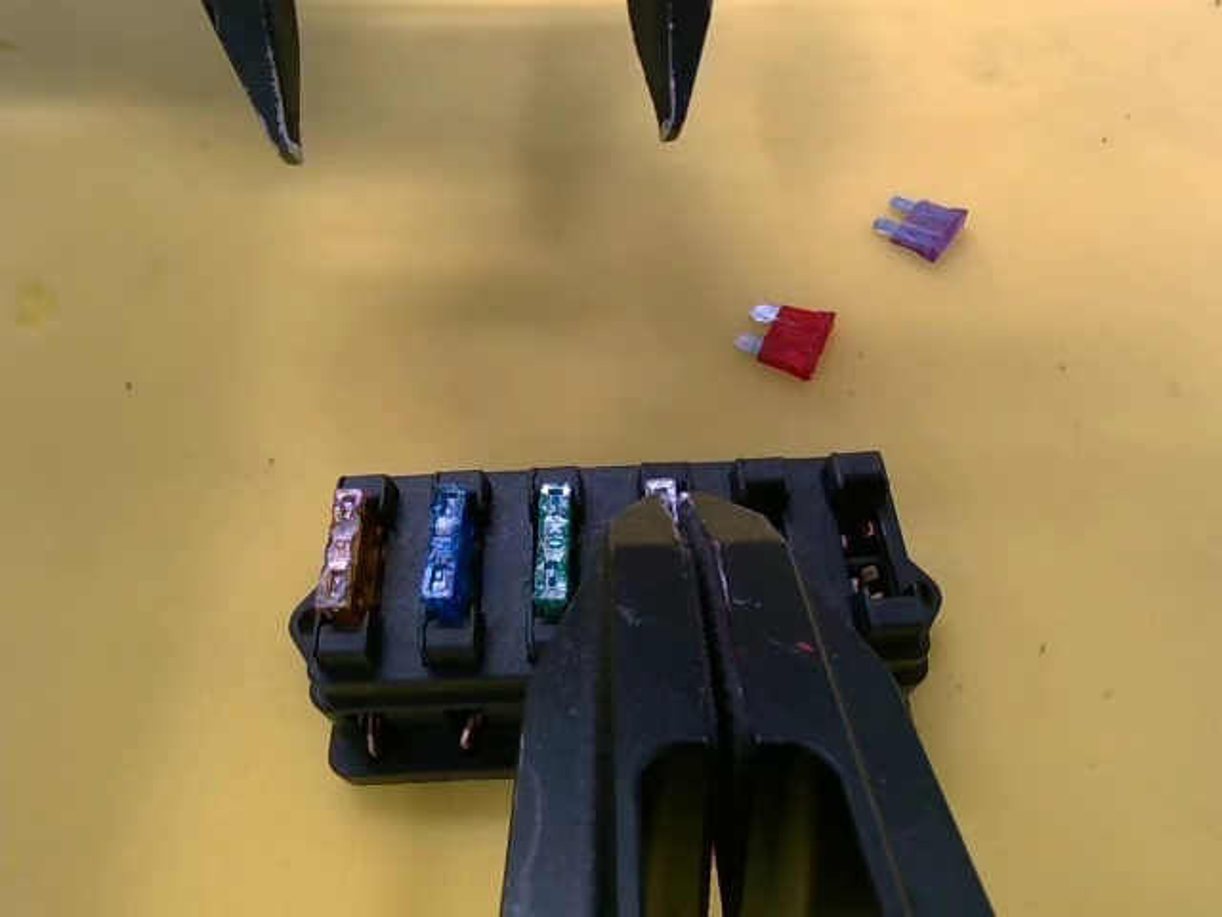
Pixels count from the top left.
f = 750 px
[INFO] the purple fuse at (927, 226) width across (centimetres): 1.7
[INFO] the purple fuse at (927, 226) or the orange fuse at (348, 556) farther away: purple fuse
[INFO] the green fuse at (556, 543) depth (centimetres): 11.1
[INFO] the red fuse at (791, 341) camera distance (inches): 6.2
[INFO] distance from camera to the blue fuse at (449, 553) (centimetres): 10.9
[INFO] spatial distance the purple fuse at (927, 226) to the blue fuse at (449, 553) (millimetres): 137
